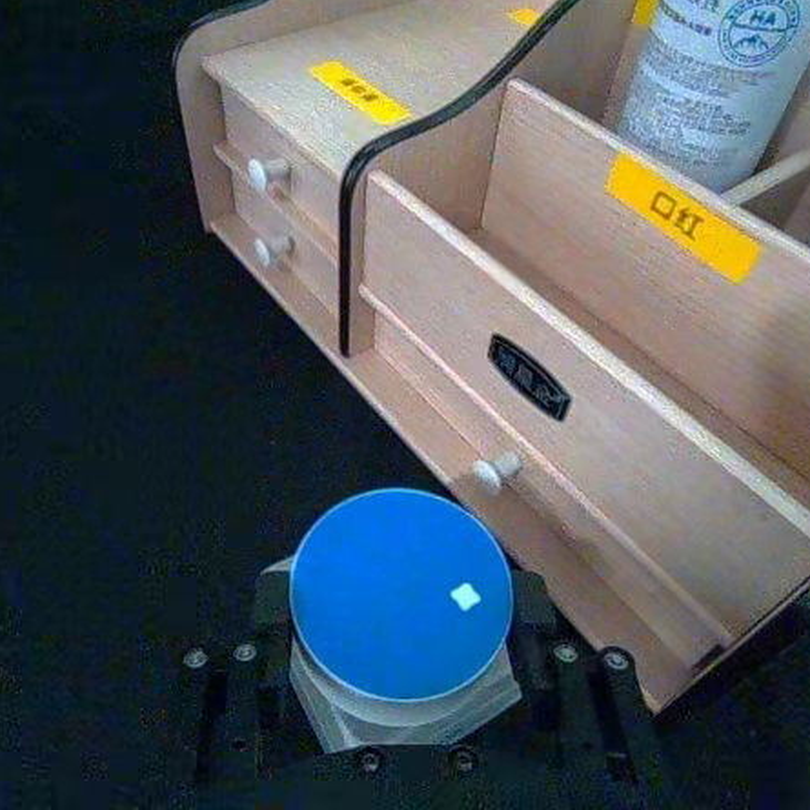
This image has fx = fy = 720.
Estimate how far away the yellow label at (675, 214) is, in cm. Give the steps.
Physical size ≈ 4.9 cm
Endpoints: (612, 171), (752, 267)
Size in the image = √((752 − 612)² + (267 − 171)²) = 170 px
Depth = focal length × physical size / size in the image = 720 × 4.9 / 170 = 20.8 cm
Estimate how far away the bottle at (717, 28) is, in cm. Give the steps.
Physical size ≈ 4.3 cm
Endpoints: (661, 0), (803, 71)
Size in the image = √((803 − 661)² + (71 − 0)²) = 159 px
Depth = focal length × physical size / size in the image = 720 × 4.3 / 159 = 19.5 cm
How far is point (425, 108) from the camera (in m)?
0.264
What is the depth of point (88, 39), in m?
0.475
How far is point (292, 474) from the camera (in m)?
0.257
